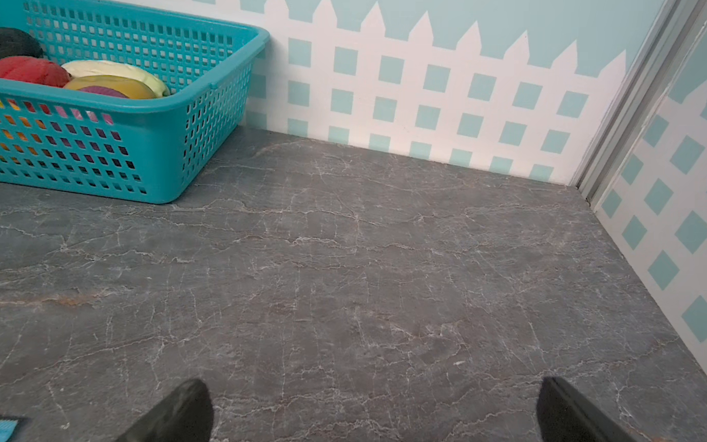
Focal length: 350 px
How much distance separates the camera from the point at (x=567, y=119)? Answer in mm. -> 444 mm
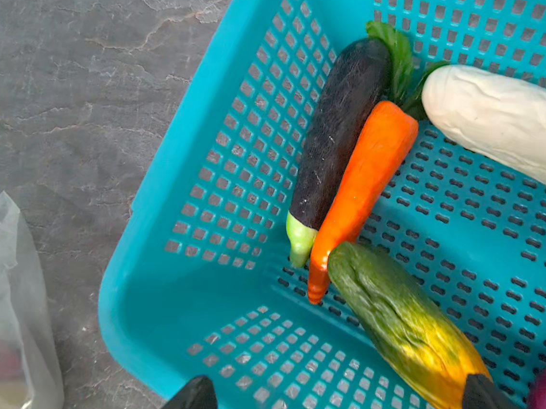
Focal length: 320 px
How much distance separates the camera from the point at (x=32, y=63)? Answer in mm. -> 426 mm
